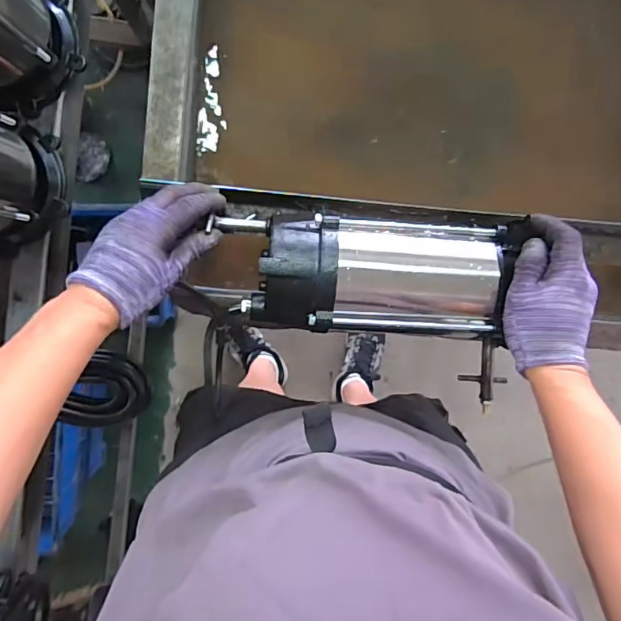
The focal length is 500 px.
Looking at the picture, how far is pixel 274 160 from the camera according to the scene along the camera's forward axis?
785 mm

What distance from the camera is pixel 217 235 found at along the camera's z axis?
19.38 inches

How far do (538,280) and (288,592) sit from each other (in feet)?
1.100

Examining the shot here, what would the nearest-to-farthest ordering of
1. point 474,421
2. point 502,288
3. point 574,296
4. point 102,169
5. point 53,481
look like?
point 574,296 → point 502,288 → point 53,481 → point 102,169 → point 474,421

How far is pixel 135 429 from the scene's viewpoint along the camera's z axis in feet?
4.067

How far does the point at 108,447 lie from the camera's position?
1420 mm

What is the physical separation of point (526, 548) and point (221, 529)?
23.1cm

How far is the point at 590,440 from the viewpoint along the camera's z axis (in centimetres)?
40.7

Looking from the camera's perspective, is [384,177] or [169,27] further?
[384,177]

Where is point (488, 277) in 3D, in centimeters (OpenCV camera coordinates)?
(17.5, -3.4, 47.6)

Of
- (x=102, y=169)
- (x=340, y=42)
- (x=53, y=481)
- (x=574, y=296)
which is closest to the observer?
(x=574, y=296)

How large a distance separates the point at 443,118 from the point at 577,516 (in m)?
0.581

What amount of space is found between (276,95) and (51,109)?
329 millimetres

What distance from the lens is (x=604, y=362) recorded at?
1.519 meters

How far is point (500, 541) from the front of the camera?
39.4 centimetres

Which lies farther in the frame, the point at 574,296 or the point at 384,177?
the point at 384,177

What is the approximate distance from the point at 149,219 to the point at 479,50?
0.564m

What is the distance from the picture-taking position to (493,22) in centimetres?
68.1

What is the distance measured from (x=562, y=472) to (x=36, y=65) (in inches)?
25.07

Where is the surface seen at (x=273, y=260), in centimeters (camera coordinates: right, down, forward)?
(-3.3, -4.8, 45.7)

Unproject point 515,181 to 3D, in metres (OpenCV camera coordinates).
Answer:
(0.327, -0.207, 0.759)

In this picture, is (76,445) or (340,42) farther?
(76,445)

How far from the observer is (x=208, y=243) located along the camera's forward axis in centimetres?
48.9
